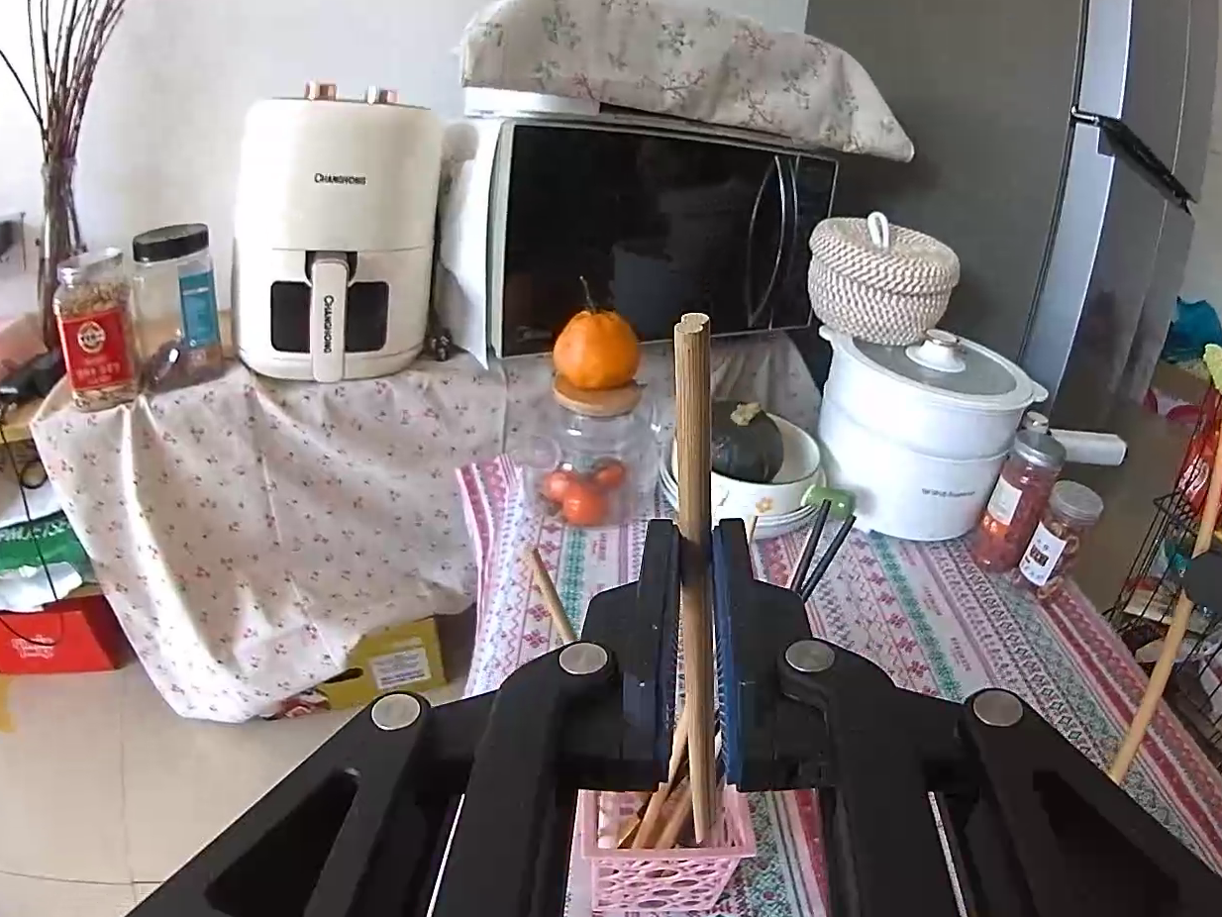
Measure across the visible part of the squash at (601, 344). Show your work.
Physical span ~ 7.6 cm
Endpoints: (581, 388), (616, 313)
Span in pixels = sqrt((616 - 581)**2 + (388 - 313)**2) = 83 px
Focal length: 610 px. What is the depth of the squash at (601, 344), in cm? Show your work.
Distance = focal length * physical span / span in pixels = 610 * 7.6 / 83 = 55.9 cm
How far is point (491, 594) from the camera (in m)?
0.483
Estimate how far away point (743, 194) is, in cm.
72.4
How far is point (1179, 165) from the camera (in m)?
0.885
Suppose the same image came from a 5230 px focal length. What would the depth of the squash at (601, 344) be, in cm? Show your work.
Distance = focal length * physical span / span in pixels = 5230 * 7.6 / 83 = 478.9 cm
